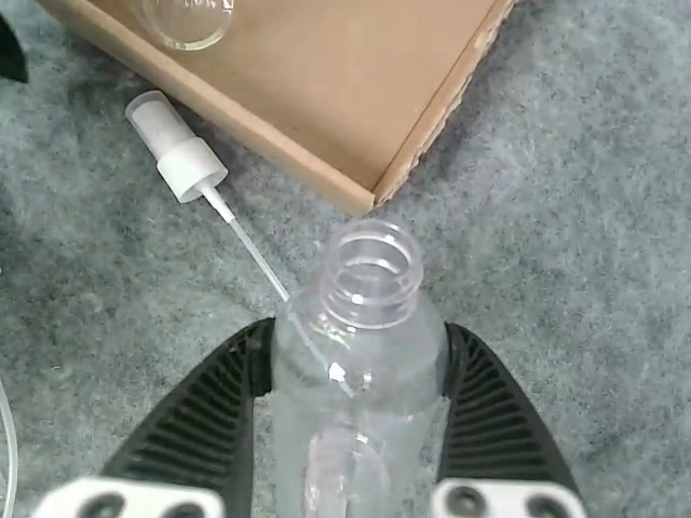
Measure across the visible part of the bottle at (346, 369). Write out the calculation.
Actual span ≈ 4.5 cm
Opposite edges: (272, 369), (445, 369)
Span in pixels = 445 − 272 = 173 px
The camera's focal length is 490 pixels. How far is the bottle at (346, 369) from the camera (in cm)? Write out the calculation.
Distance from the camera = focal length × actual span ÷ span in pixels = 490 × 4.5 ÷ 173 = 12.7 cm
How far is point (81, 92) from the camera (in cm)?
20.6
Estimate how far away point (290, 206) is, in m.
0.21
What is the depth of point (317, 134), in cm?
21.1
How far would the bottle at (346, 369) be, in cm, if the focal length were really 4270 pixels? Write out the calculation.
Distance from the camera = focal length × actual span ÷ span in pixels = 4270 × 4.5 ÷ 173 = 111.1 cm
